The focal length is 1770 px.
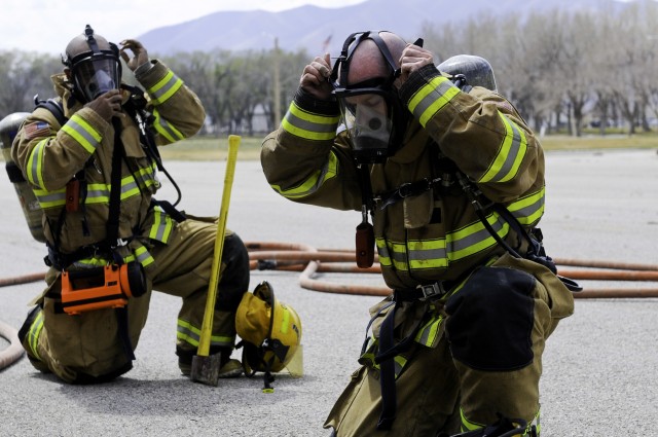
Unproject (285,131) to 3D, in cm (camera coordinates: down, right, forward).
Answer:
(-29, -15, 587)

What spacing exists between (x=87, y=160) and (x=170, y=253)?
2.39 feet

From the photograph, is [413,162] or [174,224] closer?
[413,162]

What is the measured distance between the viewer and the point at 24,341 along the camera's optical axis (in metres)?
9.28

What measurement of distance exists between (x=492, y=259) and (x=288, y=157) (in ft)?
2.52

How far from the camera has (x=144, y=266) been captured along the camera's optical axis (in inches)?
348

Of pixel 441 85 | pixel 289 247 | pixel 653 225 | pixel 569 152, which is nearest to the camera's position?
pixel 441 85

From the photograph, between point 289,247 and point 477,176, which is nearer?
point 477,176

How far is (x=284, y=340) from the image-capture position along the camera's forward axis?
342 inches

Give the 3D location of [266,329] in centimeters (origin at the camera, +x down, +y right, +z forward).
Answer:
(55, -31, 869)

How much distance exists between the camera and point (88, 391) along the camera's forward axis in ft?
28.2

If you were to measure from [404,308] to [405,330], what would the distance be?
8 cm

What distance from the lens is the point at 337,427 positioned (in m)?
6.14

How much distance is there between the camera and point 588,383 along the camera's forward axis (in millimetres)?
8352

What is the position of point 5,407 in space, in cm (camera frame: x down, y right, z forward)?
(86, -147, 805)

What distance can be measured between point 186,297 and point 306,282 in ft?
13.9

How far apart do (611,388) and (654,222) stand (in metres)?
12.6

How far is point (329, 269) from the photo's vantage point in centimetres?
1450

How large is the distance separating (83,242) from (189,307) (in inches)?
29.3

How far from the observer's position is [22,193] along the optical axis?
9.55m

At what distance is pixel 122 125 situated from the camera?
8866 mm

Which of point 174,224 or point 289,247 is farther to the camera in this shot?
point 289,247

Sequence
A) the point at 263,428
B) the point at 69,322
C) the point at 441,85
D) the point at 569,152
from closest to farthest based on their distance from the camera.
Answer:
the point at 441,85
the point at 263,428
the point at 69,322
the point at 569,152
